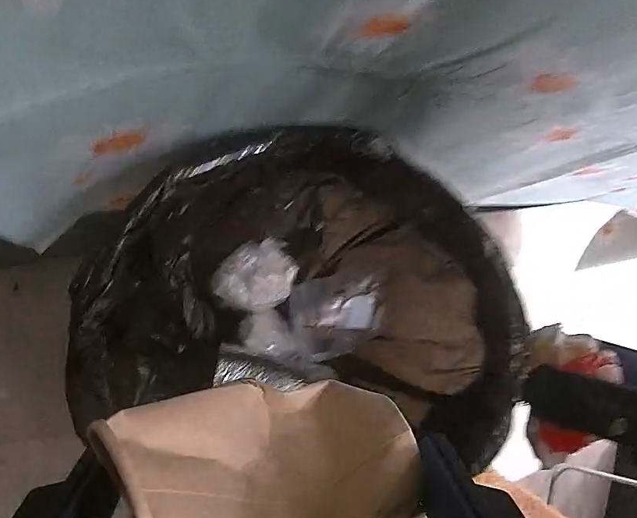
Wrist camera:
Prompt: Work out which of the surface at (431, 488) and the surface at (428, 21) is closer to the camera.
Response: Going with the surface at (431, 488).

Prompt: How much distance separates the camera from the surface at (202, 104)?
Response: It's roughly 0.179 m from the lens.

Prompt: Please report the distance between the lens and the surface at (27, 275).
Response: Roughly 0.636 m from the viewpoint.

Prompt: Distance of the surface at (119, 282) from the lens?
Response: Its depth is about 0.211 m.

